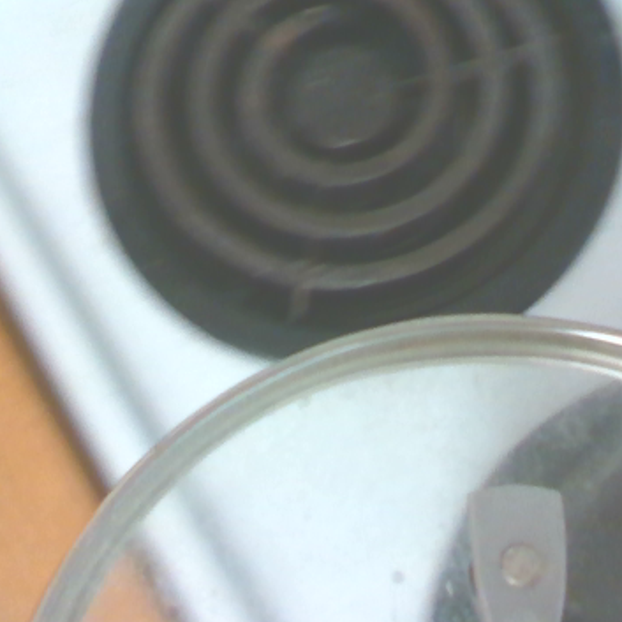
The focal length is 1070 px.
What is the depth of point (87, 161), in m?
0.360
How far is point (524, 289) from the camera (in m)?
0.342
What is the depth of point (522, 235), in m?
0.345
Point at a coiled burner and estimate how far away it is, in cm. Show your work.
Position in the image: (344, 143)
Edge pixels: (96, 154), (617, 154)
Span in pixels = 617 - 96 = 521 px
Real span: about 17.2 cm
Depth = focal length * real span / span in pixels = 1070 * 17.2 / 521 = 35.3 cm
